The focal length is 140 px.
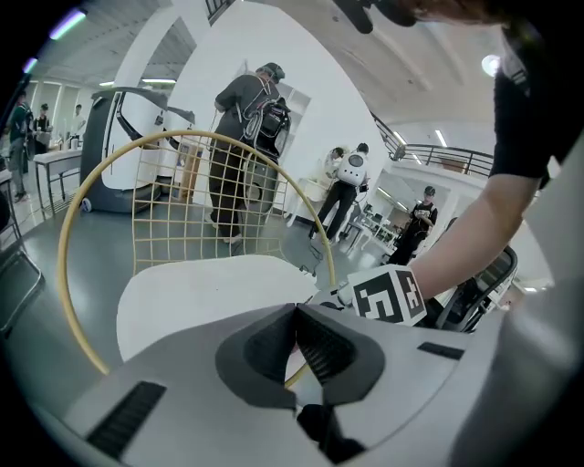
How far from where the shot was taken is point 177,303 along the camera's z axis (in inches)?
7.34

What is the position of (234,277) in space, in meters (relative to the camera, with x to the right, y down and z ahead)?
(-0.146, 0.100, 0.308)

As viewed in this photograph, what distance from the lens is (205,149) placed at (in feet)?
4.373

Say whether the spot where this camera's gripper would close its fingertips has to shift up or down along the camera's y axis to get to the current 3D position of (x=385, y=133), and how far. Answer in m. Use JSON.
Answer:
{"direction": "up", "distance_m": 3.592}

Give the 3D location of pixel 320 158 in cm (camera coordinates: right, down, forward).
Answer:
(42.9, -130.6, 210.7)

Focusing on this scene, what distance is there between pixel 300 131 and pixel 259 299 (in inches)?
91.59

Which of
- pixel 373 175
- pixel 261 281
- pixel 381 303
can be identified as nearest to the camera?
pixel 381 303

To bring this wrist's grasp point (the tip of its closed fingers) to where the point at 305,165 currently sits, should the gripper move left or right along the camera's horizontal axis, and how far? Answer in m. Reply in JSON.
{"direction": "right", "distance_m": 0.158}

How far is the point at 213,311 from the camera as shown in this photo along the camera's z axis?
0.716 feet

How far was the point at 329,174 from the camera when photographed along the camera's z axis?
2183mm

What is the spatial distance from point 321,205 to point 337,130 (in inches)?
52.24

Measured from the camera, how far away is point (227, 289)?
0.274m

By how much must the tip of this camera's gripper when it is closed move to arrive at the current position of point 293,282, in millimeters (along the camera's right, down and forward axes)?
(-13, 76, 263)

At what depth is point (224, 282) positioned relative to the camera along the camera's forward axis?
28.6 cm

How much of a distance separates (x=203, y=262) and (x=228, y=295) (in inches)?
4.39

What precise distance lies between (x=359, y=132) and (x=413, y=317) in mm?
2939

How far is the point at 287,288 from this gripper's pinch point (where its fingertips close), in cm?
25.2

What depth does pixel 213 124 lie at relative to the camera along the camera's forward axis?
1.422 meters

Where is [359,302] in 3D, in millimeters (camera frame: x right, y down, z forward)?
(75, 77, 144)

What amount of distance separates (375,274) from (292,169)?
7.361 feet

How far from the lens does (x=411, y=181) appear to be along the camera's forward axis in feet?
11.786

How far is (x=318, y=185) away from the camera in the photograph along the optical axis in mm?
1974

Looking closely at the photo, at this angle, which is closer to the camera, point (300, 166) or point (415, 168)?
point (300, 166)

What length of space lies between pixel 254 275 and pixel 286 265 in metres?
0.110

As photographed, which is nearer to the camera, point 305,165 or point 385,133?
point 305,165

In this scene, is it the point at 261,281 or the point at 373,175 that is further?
the point at 373,175

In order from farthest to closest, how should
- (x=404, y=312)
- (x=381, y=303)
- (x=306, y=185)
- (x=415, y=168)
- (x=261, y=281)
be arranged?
(x=415, y=168) > (x=306, y=185) > (x=261, y=281) > (x=381, y=303) > (x=404, y=312)
